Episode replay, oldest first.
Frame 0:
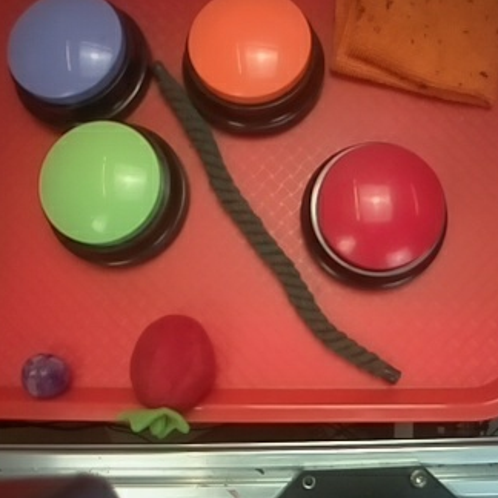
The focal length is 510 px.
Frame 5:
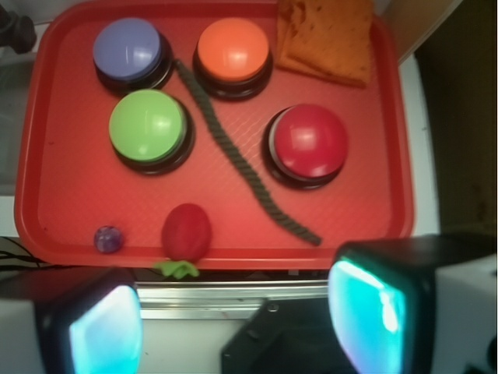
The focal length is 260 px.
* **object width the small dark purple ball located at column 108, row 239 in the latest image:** 2.6 centimetres.
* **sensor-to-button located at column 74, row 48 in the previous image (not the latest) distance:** 28.6 centimetres.
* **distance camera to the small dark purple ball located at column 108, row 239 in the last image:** 23.3 centimetres.
